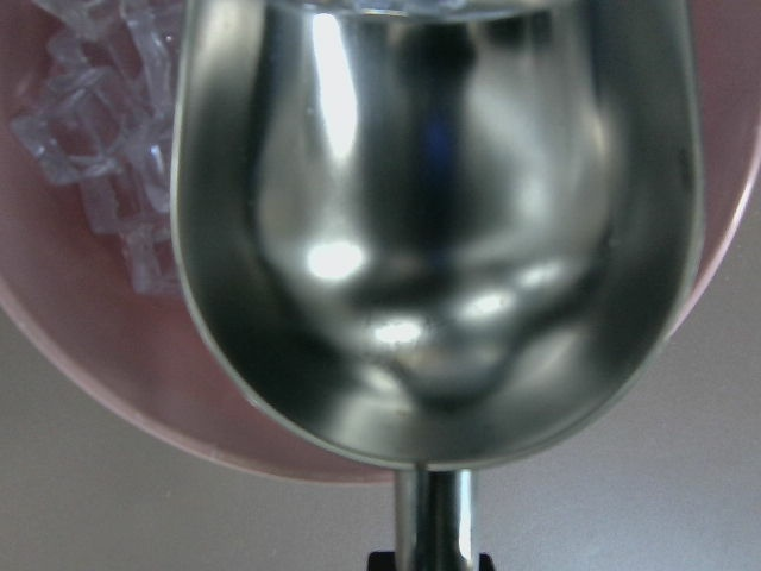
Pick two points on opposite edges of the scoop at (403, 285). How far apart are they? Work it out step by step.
Physical size ~ 13.5 cm
Edges: (184, 285), (689, 285)
Apparent size = 689 - 184 = 505 px
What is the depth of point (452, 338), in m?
0.162
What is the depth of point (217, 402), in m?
0.150
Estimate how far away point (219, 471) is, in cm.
23.9
